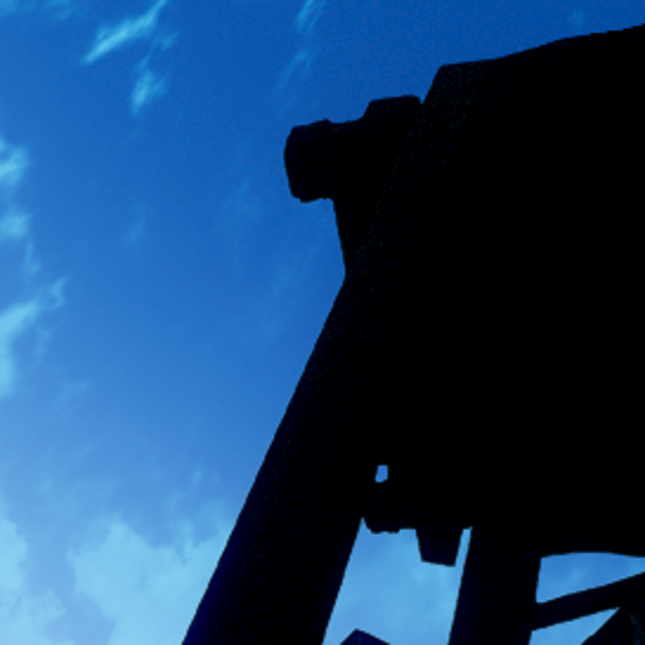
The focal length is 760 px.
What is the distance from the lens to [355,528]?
134 centimetres

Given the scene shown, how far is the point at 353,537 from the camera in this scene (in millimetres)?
1326

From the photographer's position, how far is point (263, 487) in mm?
1289

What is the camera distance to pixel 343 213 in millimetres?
3016

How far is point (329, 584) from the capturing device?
4.04 feet
